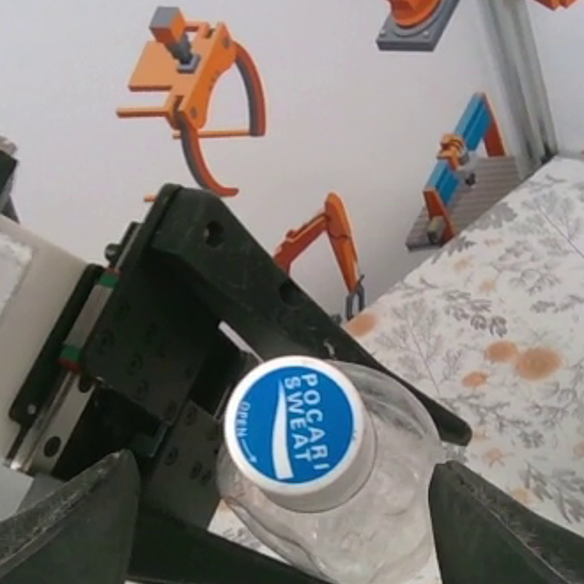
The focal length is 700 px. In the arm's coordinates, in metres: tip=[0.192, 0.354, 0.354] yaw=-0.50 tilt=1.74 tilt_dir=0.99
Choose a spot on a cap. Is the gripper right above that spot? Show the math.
Cap: at (299, 439)
Going straight down, the gripper lands at: (282, 472)
Error right in the picture ≈ 0.008 m
Error up in the picture ≈ 0.000 m
Picture right, in the arm's axes = (cos(yaw), sin(yaw)) = (cos(-0.50), sin(-0.50)) = (0.878, -0.479)
Picture up, in the arm's axes = (-sin(yaw), cos(yaw)) = (0.479, 0.878)
Move = error right × picture right + error up × picture up = 0.008 × (0.878, -0.479) + 0.000 × (0.479, 0.878) = (0.007, -0.004) m
New position = tip + move = (0.192, 0.354) + (0.007, -0.004) = (0.199, 0.350) m
Distance to move = √(0.007² + (-0.004)²) = 0.008 m
Lined up (within 0.02 m)? 0.008 < 0.02, so yes
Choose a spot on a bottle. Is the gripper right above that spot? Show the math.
Bottle: at (331, 452)
Going straight down, the gripper lands at: (282, 472)
Error right in the picture ≈ 0.013 m
Error up in the picture ≈ -0.002 m
Picture right, in the arm's axes = (cos(yaw), sin(yaw)) = (cos(-0.50), sin(-0.50)) = (0.878, -0.479)
Picture up, in the arm's axes = (-sin(yaw), cos(yaw)) = (0.479, 0.878)
Move = error right × picture right + error up × picture up = 0.013 × (0.878, -0.479) + (-0.002) × (0.479, 0.878) = (0.010, -0.008) m
New position = tip + move = (0.192, 0.354) + (0.010, -0.008) = (0.202, 0.346) m
Distance to move = √(0.010² + (-0.008)²) = 0.013 m
Lined up (within 0.02 m)? 0.013 < 0.02, so yes
